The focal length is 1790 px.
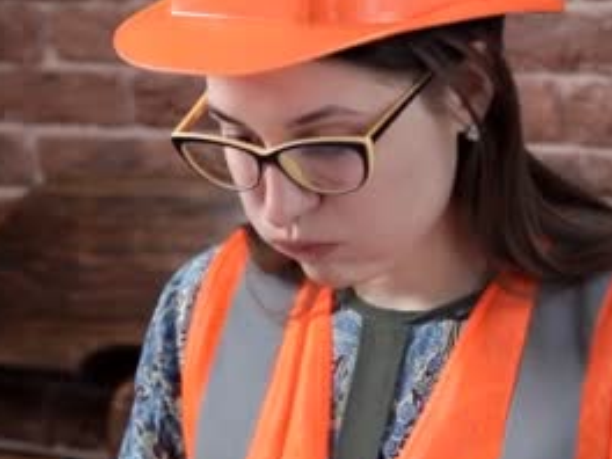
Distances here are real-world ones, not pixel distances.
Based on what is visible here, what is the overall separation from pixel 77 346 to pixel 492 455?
3.62ft

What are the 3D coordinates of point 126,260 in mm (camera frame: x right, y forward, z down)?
(-238, 2366, 41)

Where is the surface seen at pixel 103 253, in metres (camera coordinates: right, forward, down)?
(-0.27, 2.38, 0.03)

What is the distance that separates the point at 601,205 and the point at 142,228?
3.09ft

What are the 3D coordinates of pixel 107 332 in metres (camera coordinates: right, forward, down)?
(-0.27, 2.40, 0.14)

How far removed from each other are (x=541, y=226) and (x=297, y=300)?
234mm

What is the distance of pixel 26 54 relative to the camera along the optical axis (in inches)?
99.5

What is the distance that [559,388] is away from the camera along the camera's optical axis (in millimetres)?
1417

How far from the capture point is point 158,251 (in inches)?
92.2

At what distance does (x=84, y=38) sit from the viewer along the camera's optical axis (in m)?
2.48

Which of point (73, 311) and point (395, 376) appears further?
point (73, 311)

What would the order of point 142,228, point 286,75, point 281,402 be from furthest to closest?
point 142,228 → point 281,402 → point 286,75

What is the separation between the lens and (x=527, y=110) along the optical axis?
223cm

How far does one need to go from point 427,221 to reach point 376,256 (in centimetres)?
5

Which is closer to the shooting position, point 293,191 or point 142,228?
point 293,191

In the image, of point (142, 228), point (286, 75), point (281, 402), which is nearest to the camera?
point (286, 75)

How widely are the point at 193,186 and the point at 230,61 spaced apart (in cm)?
106

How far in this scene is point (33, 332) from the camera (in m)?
2.45

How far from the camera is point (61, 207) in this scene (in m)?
2.41

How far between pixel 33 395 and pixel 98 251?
36 centimetres

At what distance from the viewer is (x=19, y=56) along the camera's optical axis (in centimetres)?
253

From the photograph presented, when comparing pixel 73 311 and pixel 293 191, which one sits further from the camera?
pixel 73 311

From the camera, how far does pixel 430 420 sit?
145 cm
